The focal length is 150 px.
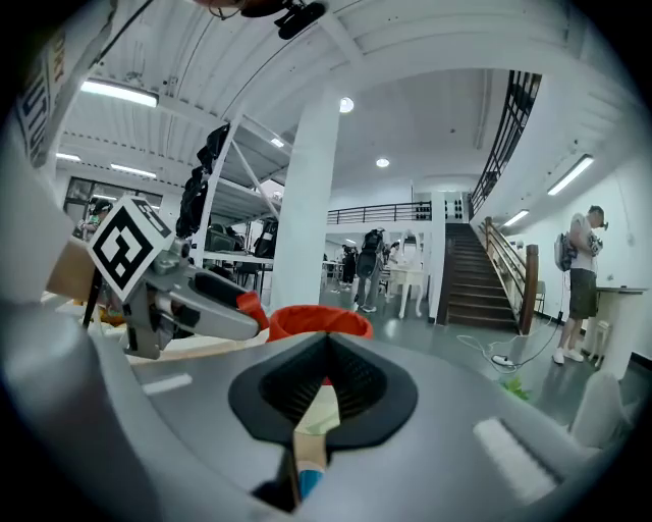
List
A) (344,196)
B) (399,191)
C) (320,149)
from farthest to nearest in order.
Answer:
(344,196) > (399,191) > (320,149)

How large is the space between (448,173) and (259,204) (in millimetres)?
7187

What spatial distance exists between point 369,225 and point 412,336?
544.1 cm

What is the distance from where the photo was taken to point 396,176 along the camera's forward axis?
6151 mm

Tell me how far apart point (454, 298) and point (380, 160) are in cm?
542.7

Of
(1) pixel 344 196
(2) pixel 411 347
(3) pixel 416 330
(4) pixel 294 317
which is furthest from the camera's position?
(1) pixel 344 196

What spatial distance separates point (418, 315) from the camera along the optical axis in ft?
7.58

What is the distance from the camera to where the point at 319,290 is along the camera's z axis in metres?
1.05

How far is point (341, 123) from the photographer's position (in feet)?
13.65

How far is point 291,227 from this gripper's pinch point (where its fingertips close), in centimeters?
86.7

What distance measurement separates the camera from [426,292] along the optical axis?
12.195 feet

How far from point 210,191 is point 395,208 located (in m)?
6.77

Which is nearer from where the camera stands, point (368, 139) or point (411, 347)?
point (411, 347)

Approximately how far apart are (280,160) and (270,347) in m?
1.44

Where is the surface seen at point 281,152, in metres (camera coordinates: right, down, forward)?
(-0.372, -0.813, 1.038)

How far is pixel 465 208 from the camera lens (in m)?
5.29

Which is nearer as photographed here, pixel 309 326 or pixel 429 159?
pixel 309 326

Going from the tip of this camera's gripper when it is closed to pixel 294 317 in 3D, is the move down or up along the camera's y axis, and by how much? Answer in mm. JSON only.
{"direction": "down", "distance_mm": 79}

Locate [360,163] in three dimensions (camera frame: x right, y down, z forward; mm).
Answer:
(1333, -4022, 5997)

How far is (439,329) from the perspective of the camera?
1720 millimetres

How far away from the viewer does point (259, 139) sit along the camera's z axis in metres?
0.87

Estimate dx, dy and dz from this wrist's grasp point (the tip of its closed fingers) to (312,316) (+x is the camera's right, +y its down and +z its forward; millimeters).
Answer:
(-32, 84, 230)

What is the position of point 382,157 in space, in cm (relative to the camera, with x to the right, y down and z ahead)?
(214.1, -398.6, 538.1)

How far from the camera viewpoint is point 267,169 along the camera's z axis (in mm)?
1299

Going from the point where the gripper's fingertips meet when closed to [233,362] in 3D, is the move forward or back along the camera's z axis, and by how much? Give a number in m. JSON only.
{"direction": "back", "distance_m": 0.051}

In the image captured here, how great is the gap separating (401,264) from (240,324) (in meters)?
2.88

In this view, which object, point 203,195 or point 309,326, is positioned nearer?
point 309,326
